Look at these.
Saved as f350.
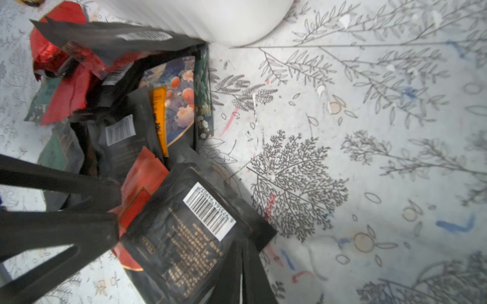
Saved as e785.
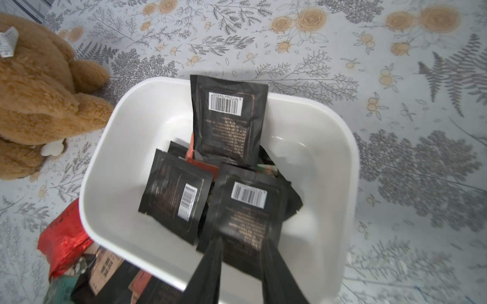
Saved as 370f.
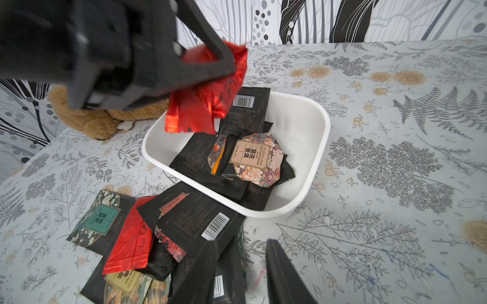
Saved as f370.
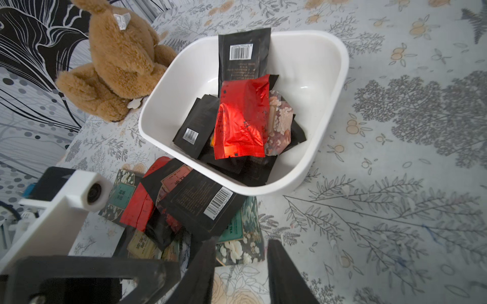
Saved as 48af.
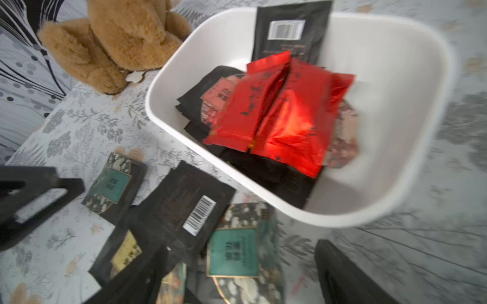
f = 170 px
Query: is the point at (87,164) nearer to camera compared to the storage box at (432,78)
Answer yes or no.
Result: no
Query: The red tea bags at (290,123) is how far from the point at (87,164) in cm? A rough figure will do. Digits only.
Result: 34
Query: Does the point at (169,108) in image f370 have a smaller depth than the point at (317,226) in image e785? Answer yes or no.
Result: no
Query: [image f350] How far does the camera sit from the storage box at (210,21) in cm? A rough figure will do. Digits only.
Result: 11
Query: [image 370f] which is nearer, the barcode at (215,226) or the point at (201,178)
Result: barcode at (215,226)
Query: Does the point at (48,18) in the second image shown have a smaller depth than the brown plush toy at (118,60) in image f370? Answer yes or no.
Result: no
